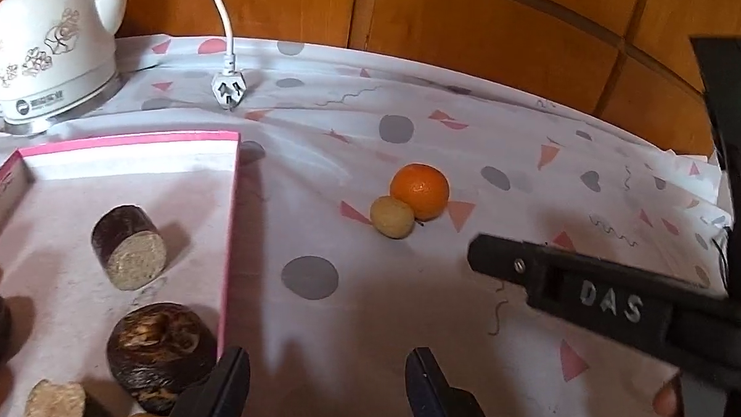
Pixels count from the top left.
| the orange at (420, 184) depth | 9.3 in |
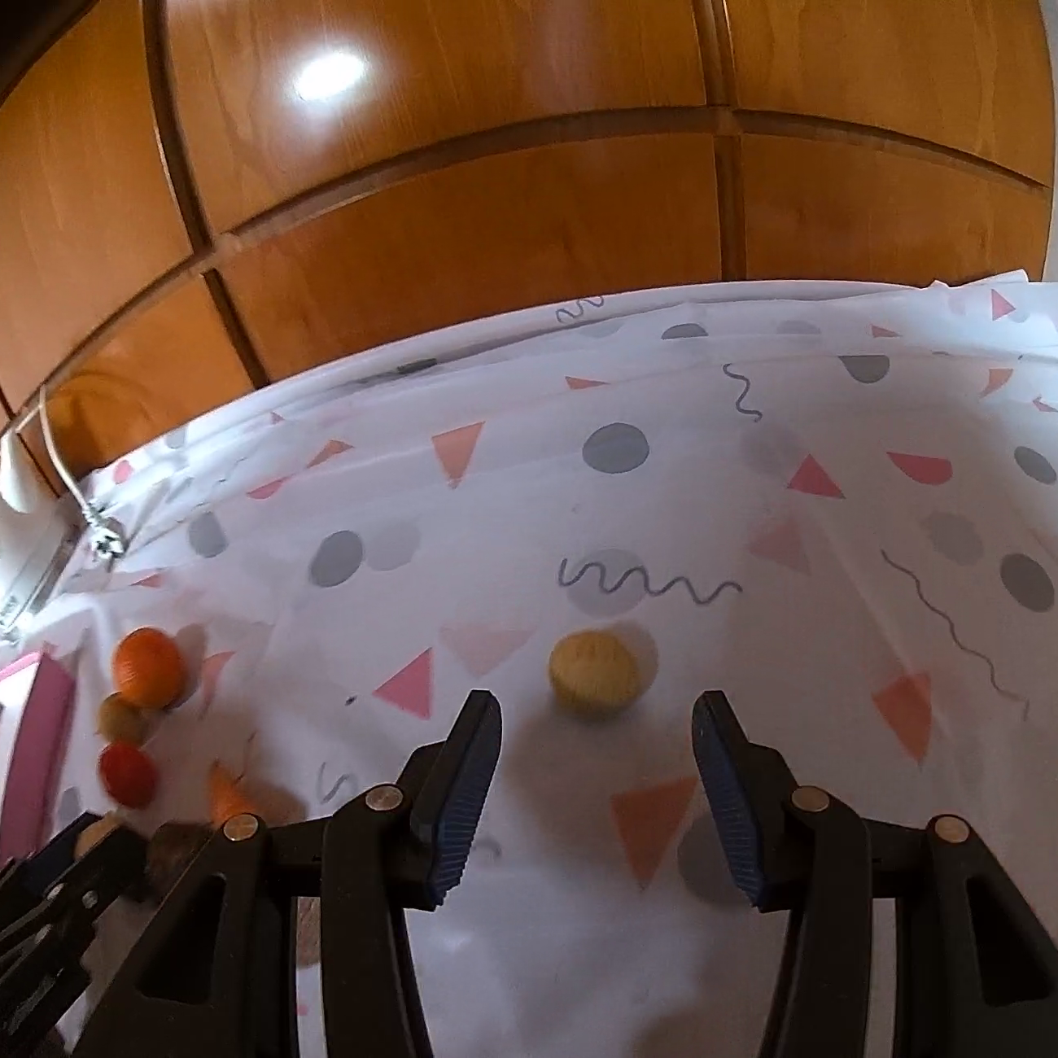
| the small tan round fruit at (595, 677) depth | 5.5 in |
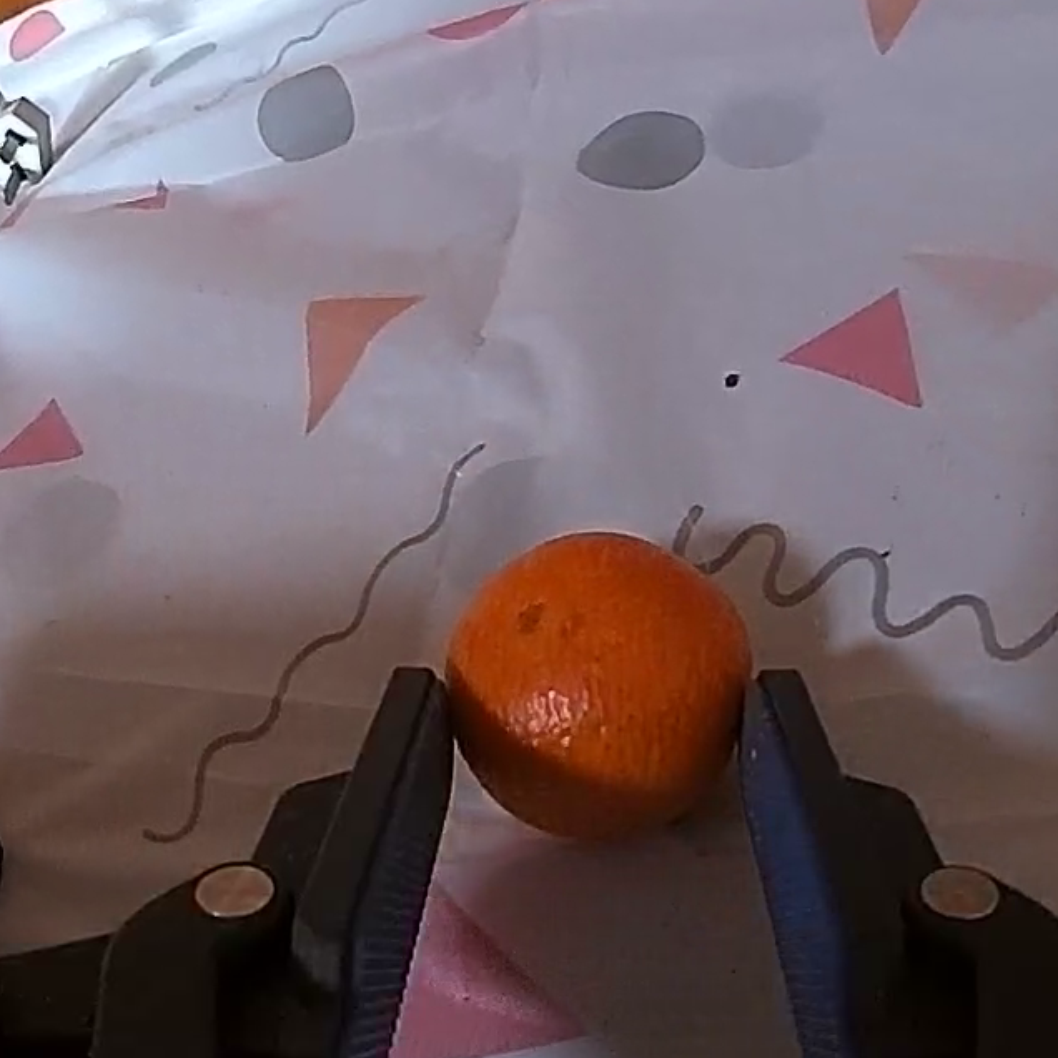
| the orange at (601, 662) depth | 4.4 in |
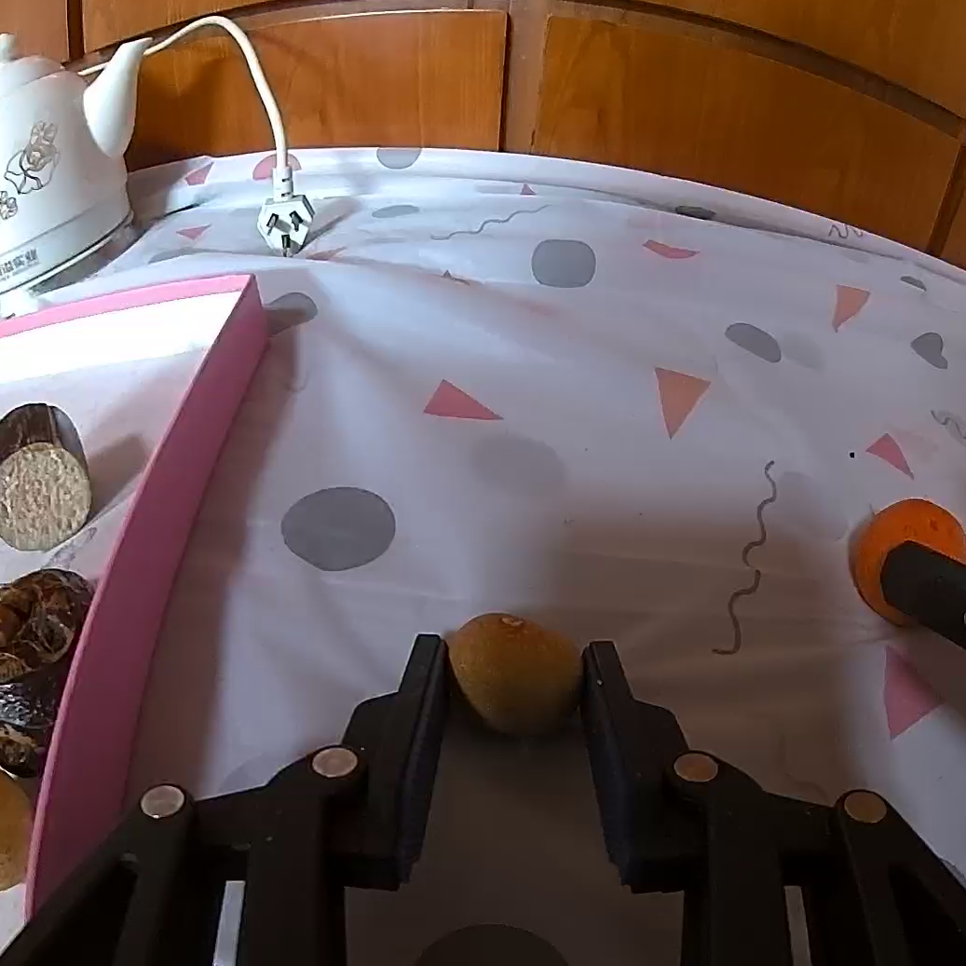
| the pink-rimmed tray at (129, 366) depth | 7.6 in |
